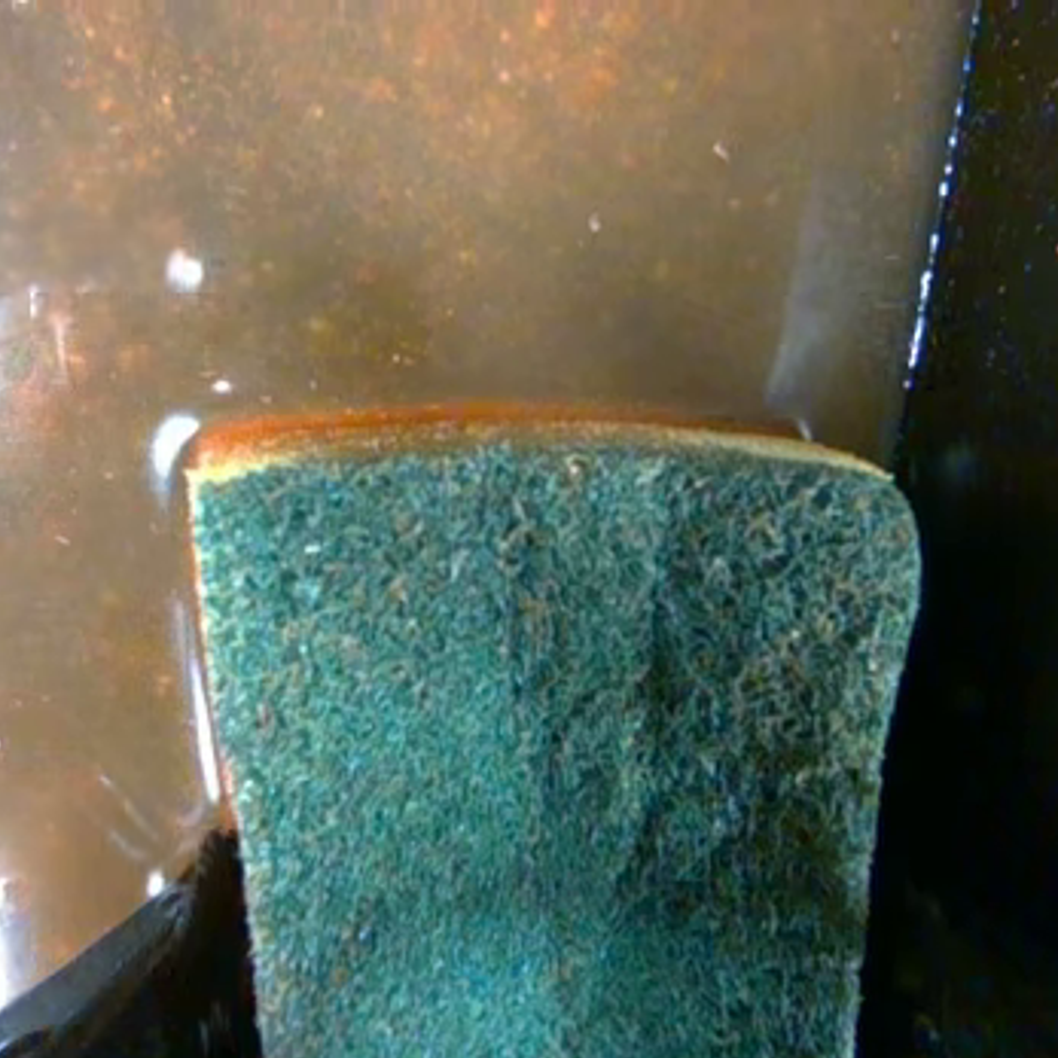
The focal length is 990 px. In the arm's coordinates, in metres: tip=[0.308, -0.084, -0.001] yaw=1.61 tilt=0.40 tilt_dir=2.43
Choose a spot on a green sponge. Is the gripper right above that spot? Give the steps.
Green sponge: pixel (553, 760)
Spot straight below the gripper: (560, 901)
Error right in the picture ≈ -0.005 m
Error up in the picture ≈ 0.020 m
Picture right, in the arm's axes = (cos(yaw), sin(yaw)) = (cos(1.61), sin(1.61)) = (-0.039, 0.999)
Picture up, in the arm's axes = (-sin(yaw), cos(yaw)) = (-0.999, -0.039)
Move = error right * picture right + error up * picture up = -0.005 * (-0.039, 0.999) + 0.020 * (-0.999, -0.039) = (-0.020, -0.006) m
Target = tip + move = (0.308, -0.084) + (-0.020, -0.006) = (0.288, -0.090) m
Length of the move = sqrt((-0.020)^2 + (-0.006)^2) = 0.021 m
Lined up (within 0.02 m)? 0.021 >= 0.02, so no
